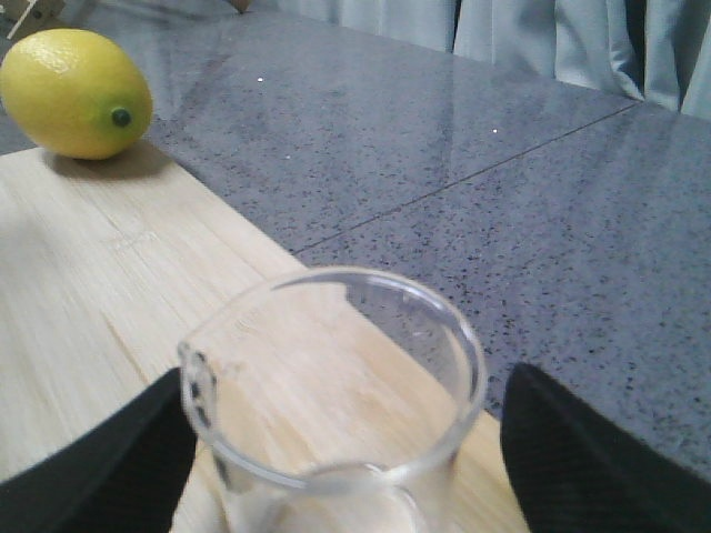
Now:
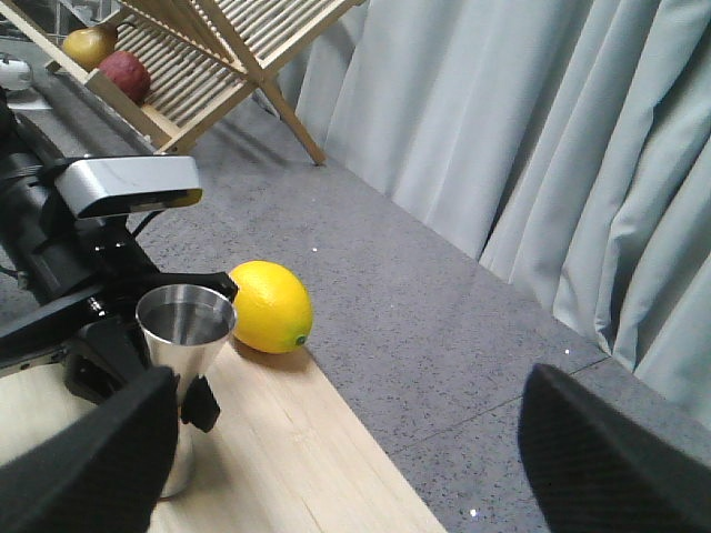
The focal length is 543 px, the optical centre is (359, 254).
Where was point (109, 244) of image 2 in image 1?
moved
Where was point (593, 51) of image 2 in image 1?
out of view
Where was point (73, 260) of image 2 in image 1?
moved
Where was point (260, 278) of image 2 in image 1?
[39, 40]
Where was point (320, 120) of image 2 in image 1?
out of view
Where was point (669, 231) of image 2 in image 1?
out of view
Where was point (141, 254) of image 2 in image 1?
moved
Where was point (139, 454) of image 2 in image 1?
on the gripper
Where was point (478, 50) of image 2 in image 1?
out of view
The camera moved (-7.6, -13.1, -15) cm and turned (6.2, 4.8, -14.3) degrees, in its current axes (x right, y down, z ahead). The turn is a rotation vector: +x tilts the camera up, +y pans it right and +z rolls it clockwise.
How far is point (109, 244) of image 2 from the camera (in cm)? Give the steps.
Same point in image 1: it moved, so can't triangulate
Depth by eye ≈ 30.8 cm
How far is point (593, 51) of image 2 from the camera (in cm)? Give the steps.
Same point in image 1: out of view, so can't triangulate
Depth by eye ≈ 57.0 cm
